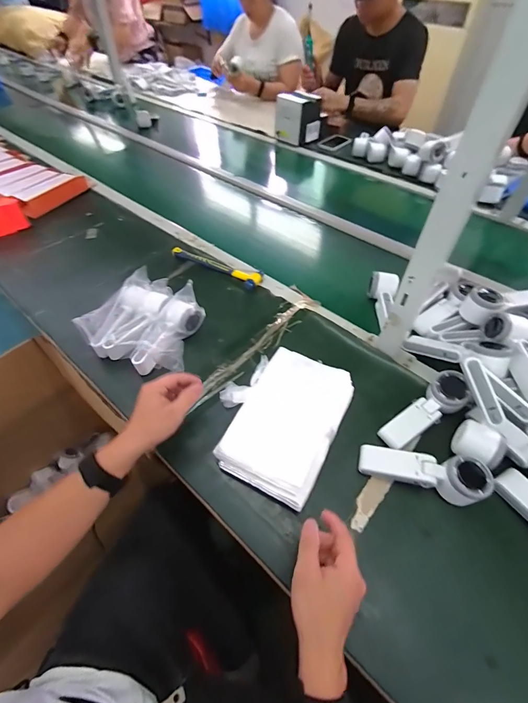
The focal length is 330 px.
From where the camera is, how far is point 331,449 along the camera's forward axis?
0.512 metres

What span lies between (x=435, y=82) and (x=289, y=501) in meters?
1.720

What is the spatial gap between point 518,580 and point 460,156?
20.71 inches

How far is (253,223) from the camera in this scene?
2.522 meters

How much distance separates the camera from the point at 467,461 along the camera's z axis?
17.81 inches

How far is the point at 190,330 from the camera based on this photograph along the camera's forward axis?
66.2cm

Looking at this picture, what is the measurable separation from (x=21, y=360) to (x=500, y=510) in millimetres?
982

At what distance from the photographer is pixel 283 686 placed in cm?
48.1

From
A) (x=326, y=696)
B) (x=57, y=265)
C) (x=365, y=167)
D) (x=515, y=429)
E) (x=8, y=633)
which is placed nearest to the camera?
(x=326, y=696)

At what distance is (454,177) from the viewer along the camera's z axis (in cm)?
38.5

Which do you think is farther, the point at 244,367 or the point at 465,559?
the point at 244,367

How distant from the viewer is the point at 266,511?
1.533 feet

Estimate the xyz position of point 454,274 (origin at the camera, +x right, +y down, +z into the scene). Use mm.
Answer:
(422, -171, 730)

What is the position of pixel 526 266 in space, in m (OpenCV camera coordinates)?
(0.955, -0.311, 1.195)

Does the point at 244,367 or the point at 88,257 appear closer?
the point at 244,367

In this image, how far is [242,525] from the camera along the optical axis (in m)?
0.469

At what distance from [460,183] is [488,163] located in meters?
0.032

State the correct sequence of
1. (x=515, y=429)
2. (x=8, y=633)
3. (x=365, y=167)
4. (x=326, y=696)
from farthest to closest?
(x=365, y=167)
(x=8, y=633)
(x=515, y=429)
(x=326, y=696)

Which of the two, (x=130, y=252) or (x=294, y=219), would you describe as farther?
(x=294, y=219)

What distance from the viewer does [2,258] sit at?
0.831 m

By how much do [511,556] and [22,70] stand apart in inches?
115.93

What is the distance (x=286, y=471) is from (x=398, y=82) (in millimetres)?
1637

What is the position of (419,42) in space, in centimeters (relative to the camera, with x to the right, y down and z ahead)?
(58.8, -117.5, 124.7)
